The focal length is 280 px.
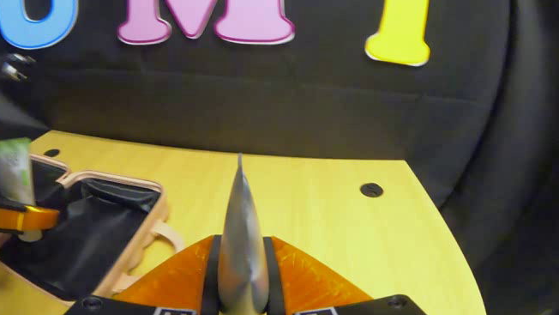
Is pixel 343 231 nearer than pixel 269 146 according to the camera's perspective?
Yes

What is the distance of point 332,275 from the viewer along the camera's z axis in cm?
10.1

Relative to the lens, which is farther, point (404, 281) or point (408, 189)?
point (408, 189)

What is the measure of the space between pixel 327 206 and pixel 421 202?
23.4 cm

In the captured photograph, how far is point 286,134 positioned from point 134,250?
1.515ft

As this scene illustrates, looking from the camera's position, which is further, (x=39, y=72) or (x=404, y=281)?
(x=39, y=72)

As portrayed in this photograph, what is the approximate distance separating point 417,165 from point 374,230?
363mm

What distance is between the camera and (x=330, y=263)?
434mm

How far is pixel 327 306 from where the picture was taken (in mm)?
79

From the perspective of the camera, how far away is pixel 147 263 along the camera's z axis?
376 mm

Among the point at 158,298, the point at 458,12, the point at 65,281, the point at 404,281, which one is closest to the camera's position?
the point at 158,298

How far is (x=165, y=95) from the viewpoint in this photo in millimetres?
584

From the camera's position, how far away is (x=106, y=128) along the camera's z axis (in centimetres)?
65.6

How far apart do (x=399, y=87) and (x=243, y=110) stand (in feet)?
1.247

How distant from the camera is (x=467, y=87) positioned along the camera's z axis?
60.2 cm

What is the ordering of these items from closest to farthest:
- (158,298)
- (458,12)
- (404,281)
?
(158,298)
(404,281)
(458,12)

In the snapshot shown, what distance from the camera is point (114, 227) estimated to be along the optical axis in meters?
0.425

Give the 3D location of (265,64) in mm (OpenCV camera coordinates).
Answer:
(-26, -217, 541)

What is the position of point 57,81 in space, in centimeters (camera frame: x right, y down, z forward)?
(-58.2, -21.0, 52.5)

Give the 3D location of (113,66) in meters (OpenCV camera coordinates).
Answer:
(-0.380, -0.230, 0.516)

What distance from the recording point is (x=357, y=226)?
522mm

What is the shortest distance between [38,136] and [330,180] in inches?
37.02

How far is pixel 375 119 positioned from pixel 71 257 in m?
0.723
